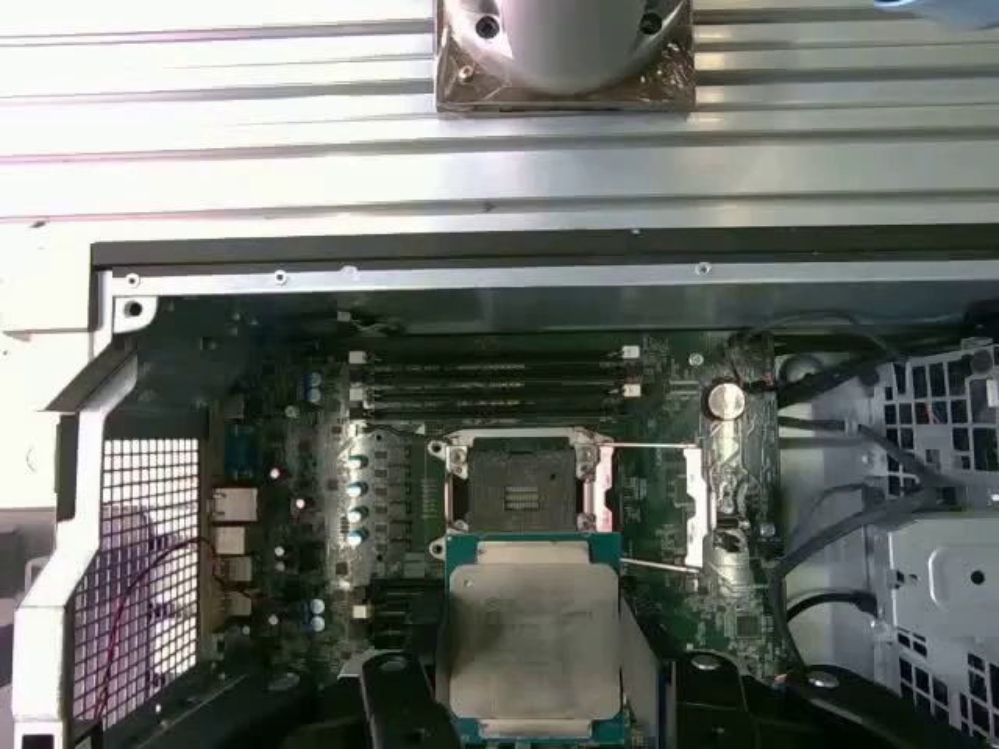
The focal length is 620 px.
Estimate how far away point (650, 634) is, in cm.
13.0
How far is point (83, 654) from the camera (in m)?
0.22
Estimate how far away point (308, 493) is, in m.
0.34
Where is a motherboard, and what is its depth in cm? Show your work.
Location: (380, 443)
Opposite edges: (256, 505), (776, 501)
Apparent size = √((776 - 256)² + (505 - 501)²) = 520 px
Actual size ≈ 28.2 cm
Distance = focal length × actual size / apparent size = 620 × 28.2 / 520 = 33.6 cm
